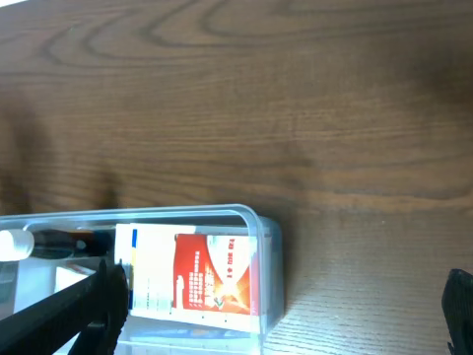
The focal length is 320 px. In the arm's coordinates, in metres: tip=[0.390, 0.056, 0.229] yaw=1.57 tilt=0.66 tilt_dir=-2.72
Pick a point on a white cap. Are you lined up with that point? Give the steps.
White cap: pixel (13, 242)
Going straight down, the gripper lands at: (358, 250)
Gap right in the picture ≈ -0.311 m
Gap up in the picture ≈ 0.004 m
Picture right, in the arm's axes = (cos(yaw), sin(yaw)) = (cos(1.57), sin(1.57)) = (0.001, 1.000)
Picture up, in the arm's axes = (-sin(yaw), cos(yaw)) = (-1.000, 0.001)
Move = gap right × picture right + gap up × picture up = -0.311 × (0.001, 1.000) + 0.004 × (-1.000, 0.001) = (-0.004, -0.311) m
Target = tip + move = (0.390, 0.056) + (-0.004, -0.311) = (0.386, -0.255) m
Length of the move = √((-0.004)² + (-0.311)²) = 0.311 m
Lined up (within 0.02 m)? 0.311 ≥ 0.02, so no
